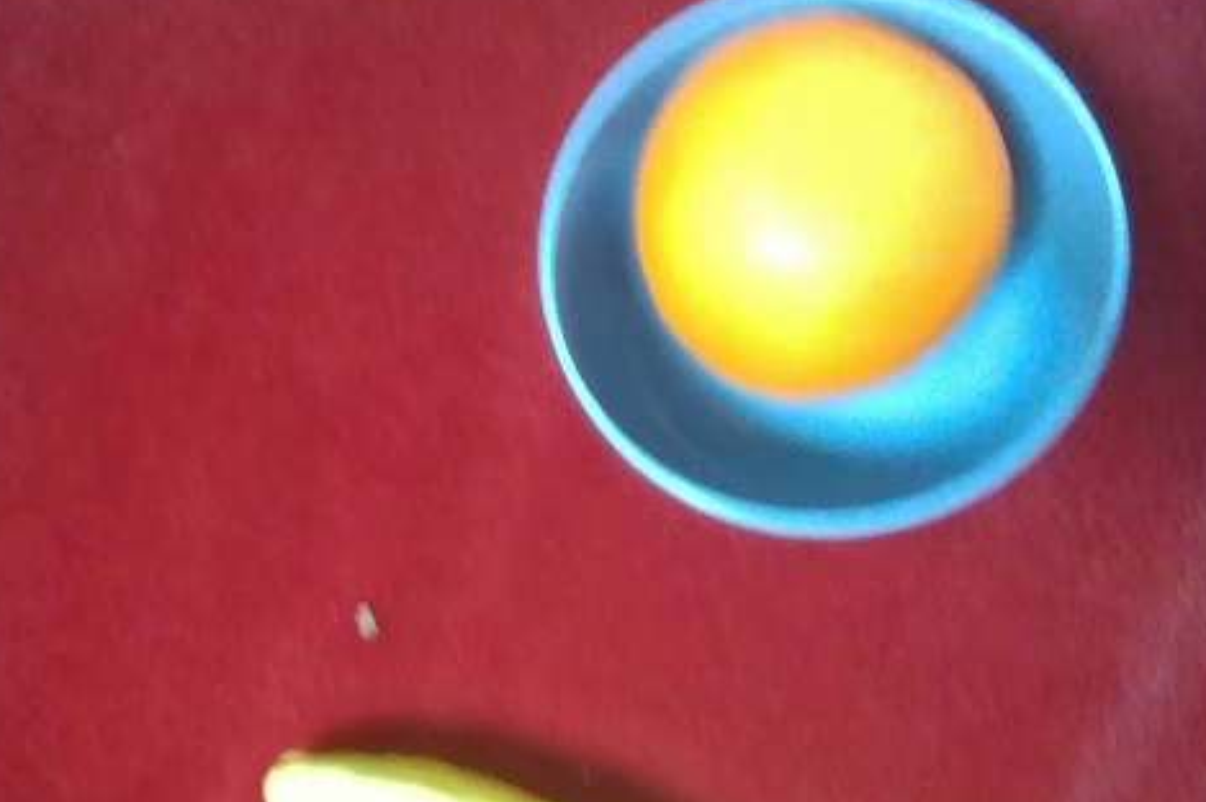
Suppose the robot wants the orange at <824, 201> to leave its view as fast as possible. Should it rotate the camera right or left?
left
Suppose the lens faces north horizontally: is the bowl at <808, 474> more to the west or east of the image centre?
east
